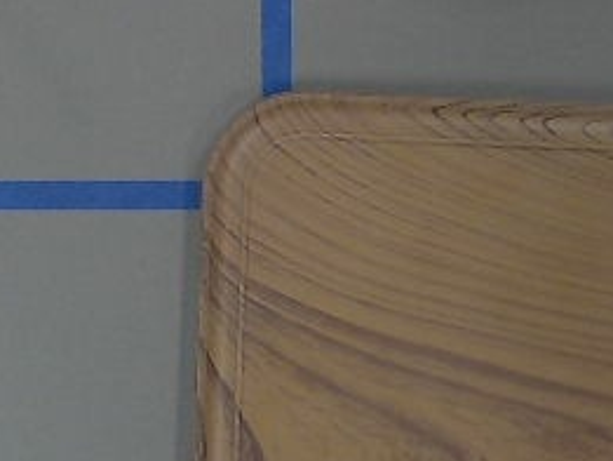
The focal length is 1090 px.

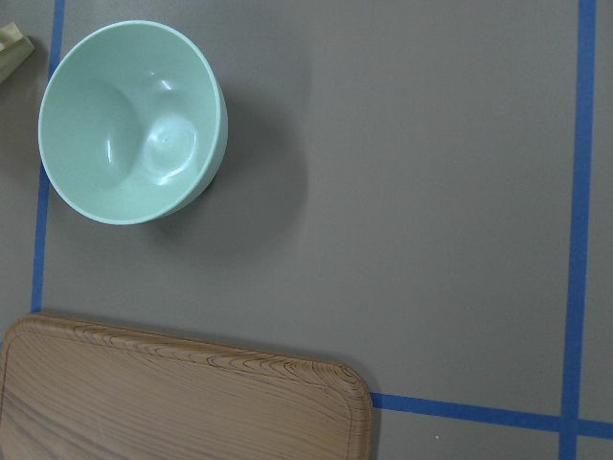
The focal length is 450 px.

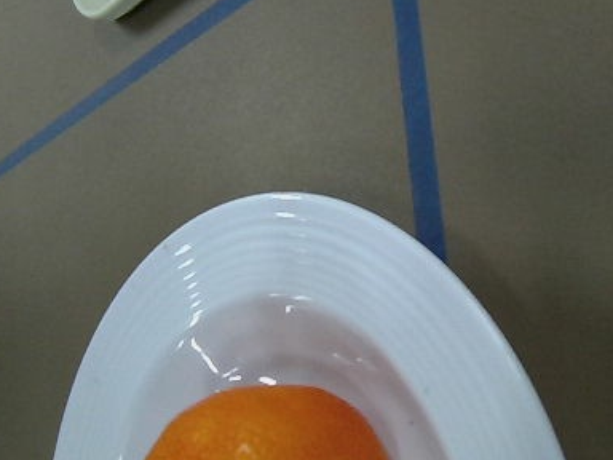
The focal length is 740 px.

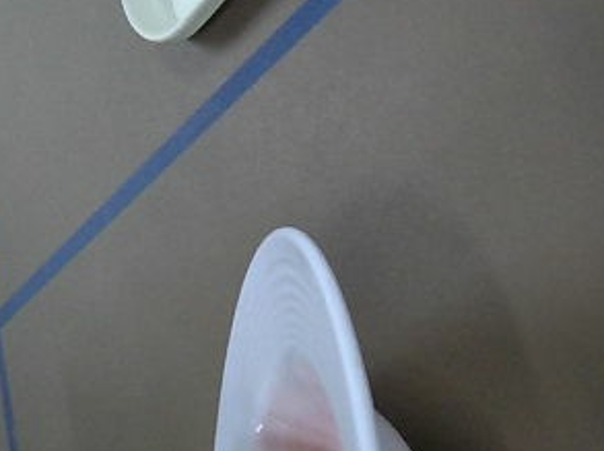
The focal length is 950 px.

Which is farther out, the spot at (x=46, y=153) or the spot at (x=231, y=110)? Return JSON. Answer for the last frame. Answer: {"answer": "spot at (x=46, y=153)"}
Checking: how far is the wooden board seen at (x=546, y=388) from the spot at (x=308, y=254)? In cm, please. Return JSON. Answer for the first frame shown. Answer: {"answer_cm": 8.5}
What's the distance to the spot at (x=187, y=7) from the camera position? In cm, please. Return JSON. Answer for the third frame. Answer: {"answer_cm": 33.9}
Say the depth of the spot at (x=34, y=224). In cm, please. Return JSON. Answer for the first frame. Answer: {"answer_cm": 35.4}
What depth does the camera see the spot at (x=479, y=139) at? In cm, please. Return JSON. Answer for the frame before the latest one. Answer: {"answer_cm": 21.3}
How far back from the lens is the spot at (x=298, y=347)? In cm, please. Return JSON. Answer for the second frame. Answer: {"answer_cm": 31.4}
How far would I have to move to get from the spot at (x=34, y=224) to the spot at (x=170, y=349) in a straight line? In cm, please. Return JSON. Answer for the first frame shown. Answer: {"answer_cm": 6.1}
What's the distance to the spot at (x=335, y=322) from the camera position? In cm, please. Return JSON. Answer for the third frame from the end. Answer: {"answer_cm": 30.9}
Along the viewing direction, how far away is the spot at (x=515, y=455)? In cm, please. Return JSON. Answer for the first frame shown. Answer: {"answer_cm": 36.3}
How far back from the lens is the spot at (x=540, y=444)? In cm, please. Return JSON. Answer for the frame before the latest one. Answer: {"answer_cm": 14.7}
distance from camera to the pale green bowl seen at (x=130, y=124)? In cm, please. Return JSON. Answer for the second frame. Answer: {"answer_cm": 34.4}
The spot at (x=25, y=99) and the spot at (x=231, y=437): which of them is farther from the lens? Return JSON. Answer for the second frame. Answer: {"answer": "spot at (x=25, y=99)"}
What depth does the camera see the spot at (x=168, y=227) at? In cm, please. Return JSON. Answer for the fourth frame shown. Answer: {"answer_cm": 38.1}
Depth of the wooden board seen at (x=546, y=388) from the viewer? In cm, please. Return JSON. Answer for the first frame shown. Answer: {"answer_cm": 36.1}
